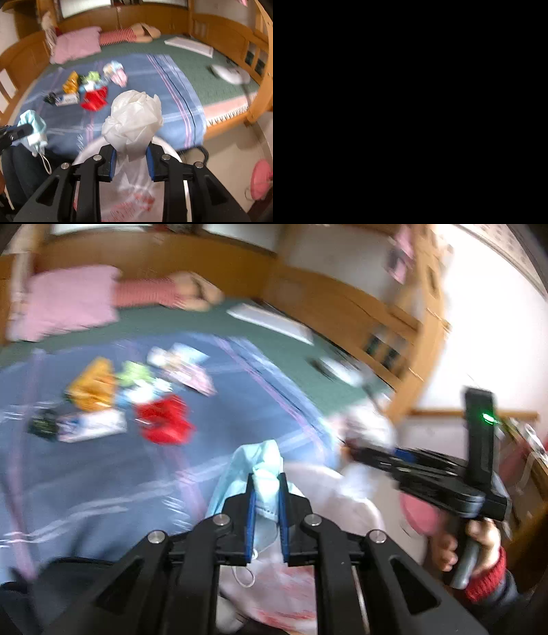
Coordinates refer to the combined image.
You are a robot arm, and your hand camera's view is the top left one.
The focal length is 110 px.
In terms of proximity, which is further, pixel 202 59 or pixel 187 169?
pixel 202 59

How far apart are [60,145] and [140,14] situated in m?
1.65

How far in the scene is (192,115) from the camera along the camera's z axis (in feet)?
1.22

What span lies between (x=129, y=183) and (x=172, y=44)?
1.18 meters

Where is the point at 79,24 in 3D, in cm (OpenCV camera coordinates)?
(-76.3, -116.5, 101.2)

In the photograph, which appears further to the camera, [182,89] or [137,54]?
[137,54]

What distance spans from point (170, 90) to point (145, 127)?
1.298 feet

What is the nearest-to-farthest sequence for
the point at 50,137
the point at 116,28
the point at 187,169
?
the point at 187,169, the point at 50,137, the point at 116,28

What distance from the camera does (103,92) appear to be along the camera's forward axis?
0.44m

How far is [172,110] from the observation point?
0.39m

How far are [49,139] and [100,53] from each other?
82.1cm

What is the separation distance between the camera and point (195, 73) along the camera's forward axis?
0.56 m

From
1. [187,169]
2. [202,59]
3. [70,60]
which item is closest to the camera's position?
[187,169]

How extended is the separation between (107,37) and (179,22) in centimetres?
112.1

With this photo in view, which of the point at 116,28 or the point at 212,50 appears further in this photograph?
the point at 116,28

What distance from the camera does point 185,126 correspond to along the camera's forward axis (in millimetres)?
352

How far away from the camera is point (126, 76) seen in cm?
49.6

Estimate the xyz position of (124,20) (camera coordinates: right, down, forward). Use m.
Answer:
(-0.145, -1.207, 1.109)

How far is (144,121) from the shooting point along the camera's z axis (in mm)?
102

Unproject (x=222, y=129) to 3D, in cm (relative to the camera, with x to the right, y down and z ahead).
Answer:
(39.1, 8.6, 38.6)

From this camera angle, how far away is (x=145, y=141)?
0.331ft

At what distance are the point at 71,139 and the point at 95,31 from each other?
1134 millimetres

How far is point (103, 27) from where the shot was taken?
1.14 meters
